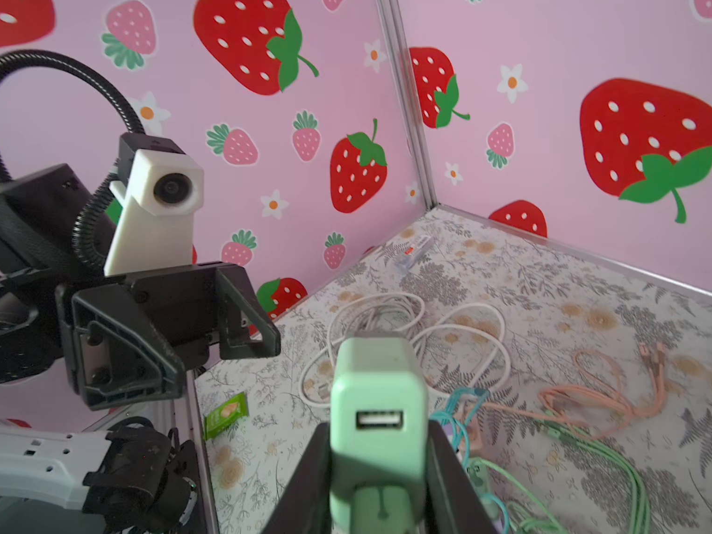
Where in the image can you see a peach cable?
[585,400]

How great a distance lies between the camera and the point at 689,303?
426 millimetres

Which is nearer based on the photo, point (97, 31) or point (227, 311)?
point (227, 311)

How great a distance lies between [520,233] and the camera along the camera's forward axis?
0.68 m

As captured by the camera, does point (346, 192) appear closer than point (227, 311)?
No

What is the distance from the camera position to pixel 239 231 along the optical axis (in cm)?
70.5

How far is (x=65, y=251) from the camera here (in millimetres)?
240

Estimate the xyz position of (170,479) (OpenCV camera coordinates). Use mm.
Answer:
(-256, 278, 465)

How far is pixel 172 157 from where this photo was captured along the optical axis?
0.20 m

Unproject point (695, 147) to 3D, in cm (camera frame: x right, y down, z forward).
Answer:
(45.1, -14.8, 38.2)

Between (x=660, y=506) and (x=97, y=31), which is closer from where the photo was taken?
(x=660, y=506)

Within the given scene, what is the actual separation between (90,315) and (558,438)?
0.47m

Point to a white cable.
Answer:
(417, 311)

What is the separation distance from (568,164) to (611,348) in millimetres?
304

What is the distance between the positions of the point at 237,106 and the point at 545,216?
2.139 feet

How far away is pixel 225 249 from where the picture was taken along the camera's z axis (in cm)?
70.5

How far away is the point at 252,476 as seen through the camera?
48.9 centimetres

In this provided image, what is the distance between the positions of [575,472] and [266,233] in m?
0.67

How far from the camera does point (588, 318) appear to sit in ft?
1.54
